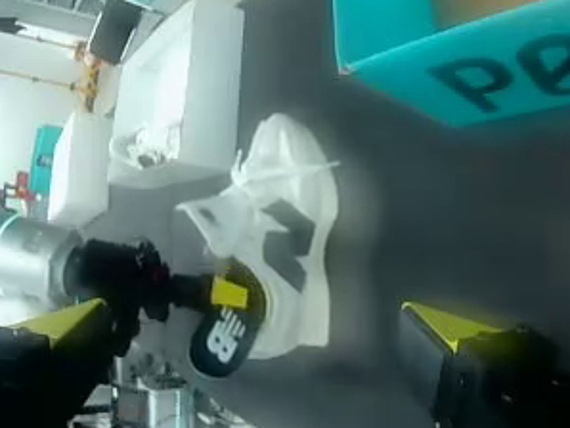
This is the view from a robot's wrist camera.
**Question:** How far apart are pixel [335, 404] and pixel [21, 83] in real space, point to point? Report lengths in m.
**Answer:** about 4.761 m

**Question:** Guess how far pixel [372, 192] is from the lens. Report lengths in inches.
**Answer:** about 16.6 in

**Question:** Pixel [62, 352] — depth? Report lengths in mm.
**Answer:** about 89 mm

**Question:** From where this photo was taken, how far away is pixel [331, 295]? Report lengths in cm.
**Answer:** about 45.3 cm

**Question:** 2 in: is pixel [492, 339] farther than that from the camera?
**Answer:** yes

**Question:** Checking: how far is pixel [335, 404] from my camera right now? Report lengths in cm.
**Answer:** about 43.1 cm

